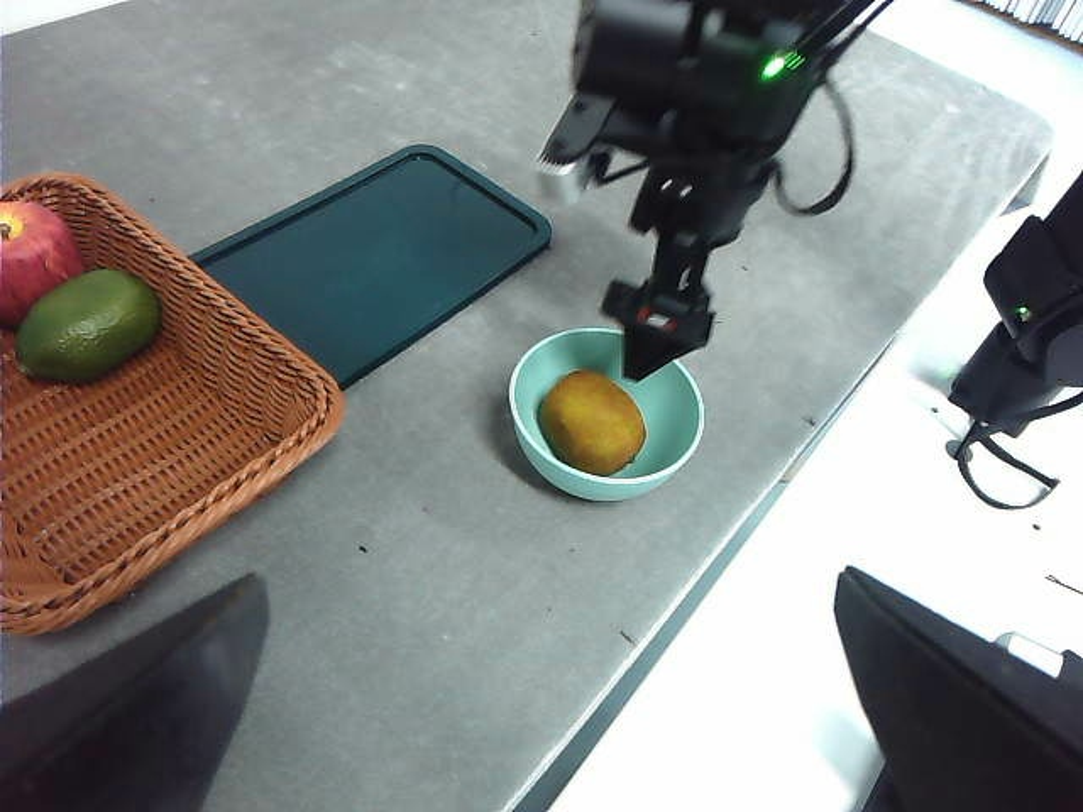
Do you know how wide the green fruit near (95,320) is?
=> 5.6 cm
